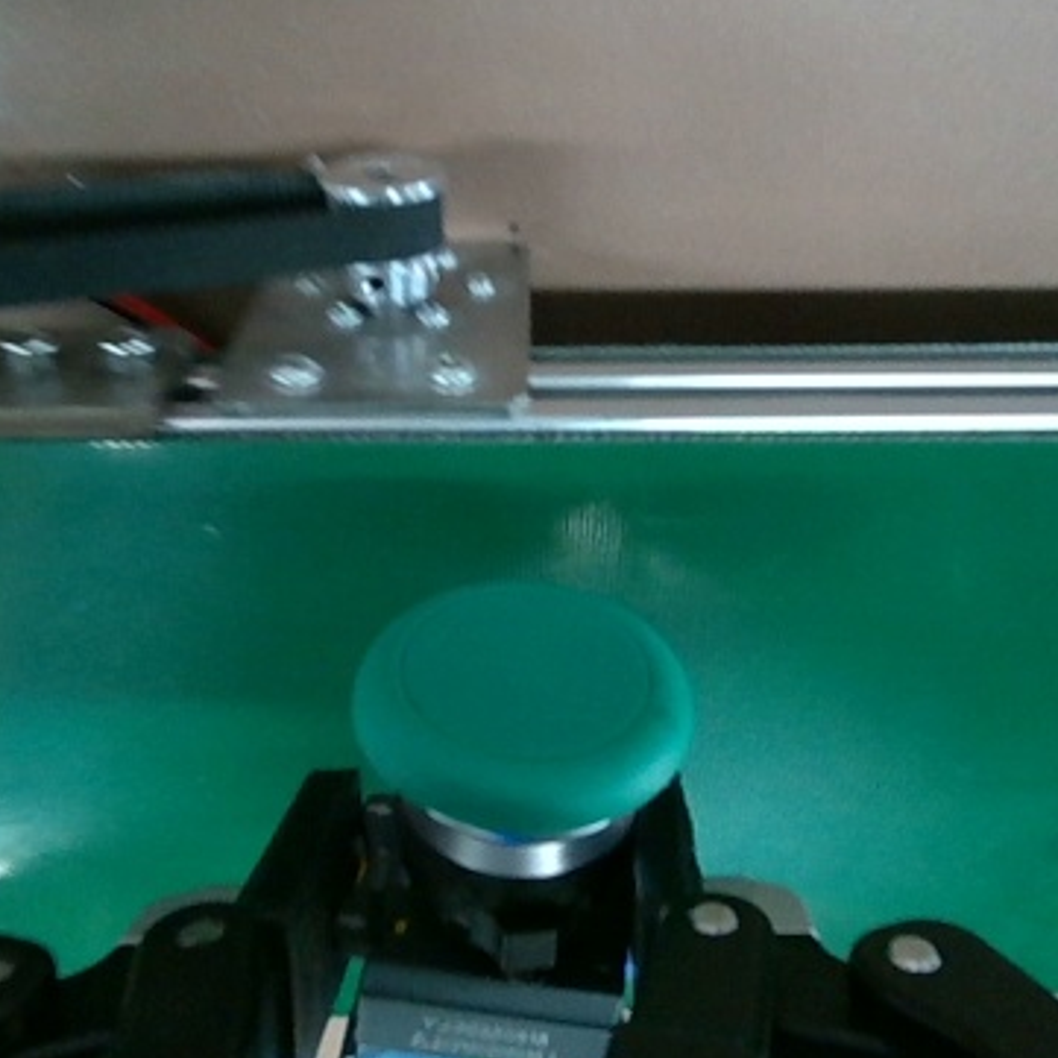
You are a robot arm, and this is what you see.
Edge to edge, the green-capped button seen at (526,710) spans 40 mm.
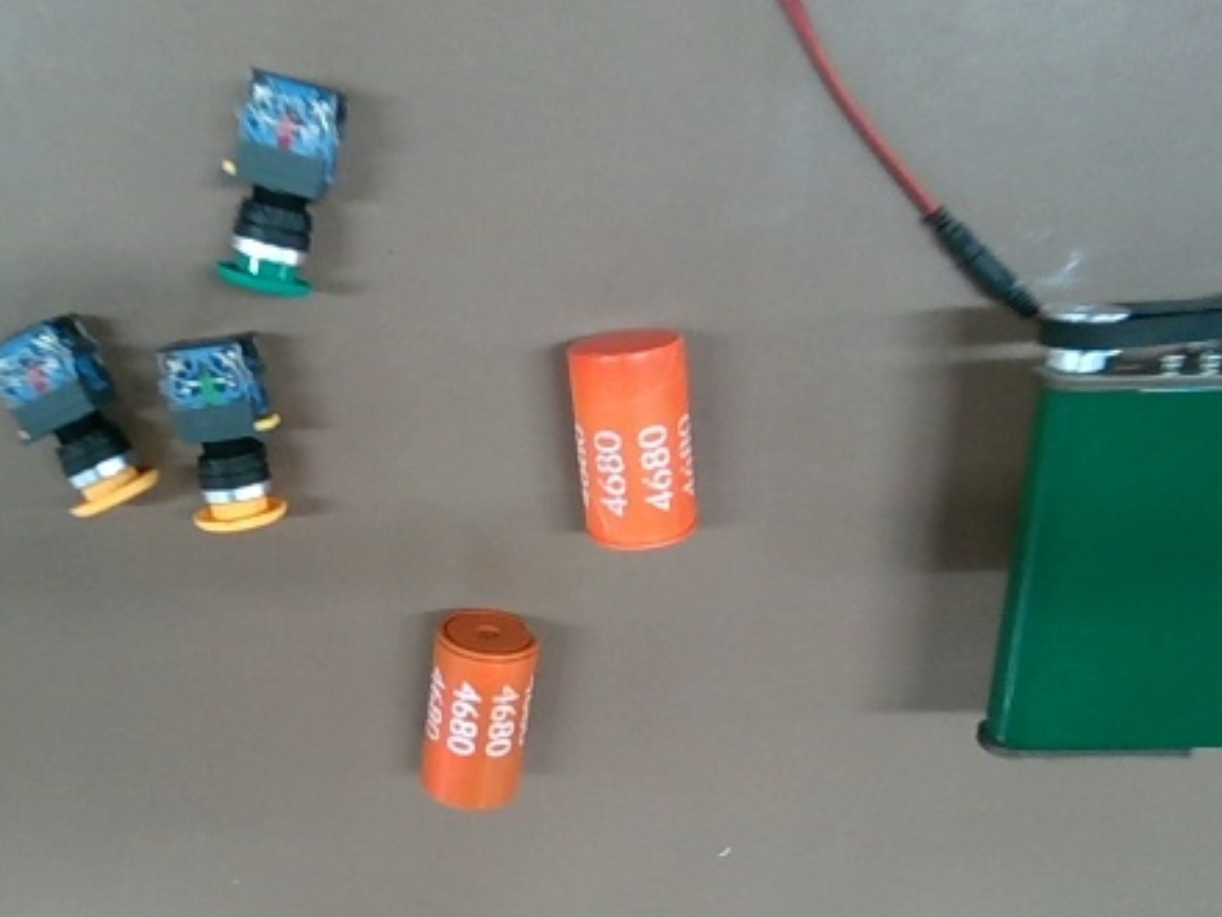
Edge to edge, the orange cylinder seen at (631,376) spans 43 mm.
